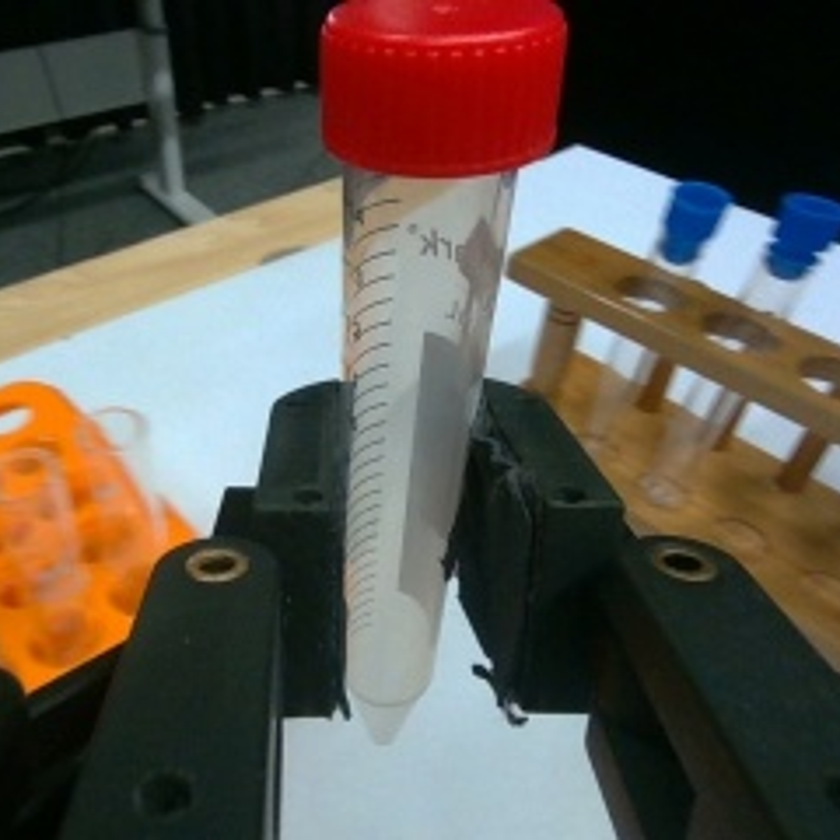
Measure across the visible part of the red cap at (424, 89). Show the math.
True size ≈ 1.9 cm
Endpoints: (323, 89), (558, 89)
Size in the image = 558 - 323 = 235 px
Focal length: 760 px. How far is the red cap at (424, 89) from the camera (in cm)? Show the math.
Depth = focal length * true size / size in the image = 760 * 1.9 / 235 = 6.1 cm
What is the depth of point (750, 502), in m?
0.272
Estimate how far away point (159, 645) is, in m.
0.060
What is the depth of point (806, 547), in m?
0.256
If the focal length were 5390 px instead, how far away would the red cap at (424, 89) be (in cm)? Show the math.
Depth = focal length * true size / size in the image = 5390 * 1.9 / 235 = 43.6 cm
